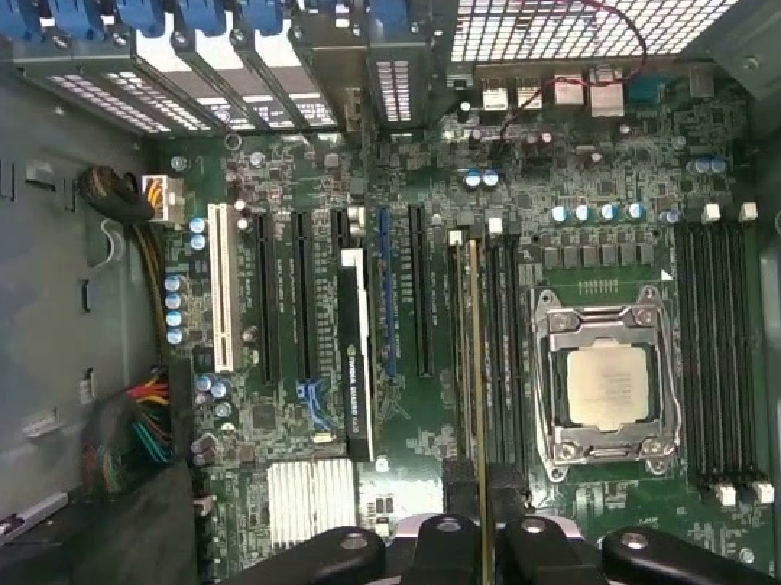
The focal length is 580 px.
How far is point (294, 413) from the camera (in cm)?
30.4
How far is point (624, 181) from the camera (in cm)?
31.3
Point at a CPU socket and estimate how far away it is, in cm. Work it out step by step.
Position in the image: (608, 384)
Edge pixels: (600, 307), (611, 461)
Size in the image = √((611 - 600)² + (461 - 307)²) = 154 px
Physical size ≈ 8.2 cm
Distance from the camera = focal length × physical size / size in the image = 580 × 8.2 / 154 = 30.9 cm
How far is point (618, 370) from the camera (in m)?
0.303
